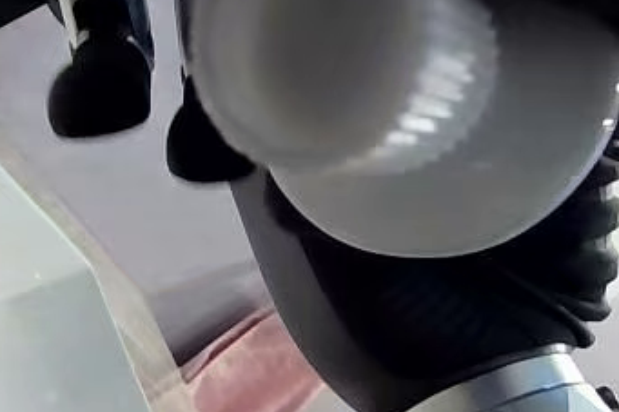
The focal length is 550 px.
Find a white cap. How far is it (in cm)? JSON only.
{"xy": [365, 89], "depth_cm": 6.4}
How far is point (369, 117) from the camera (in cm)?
6.5
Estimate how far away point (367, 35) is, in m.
0.06
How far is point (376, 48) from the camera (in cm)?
6.4
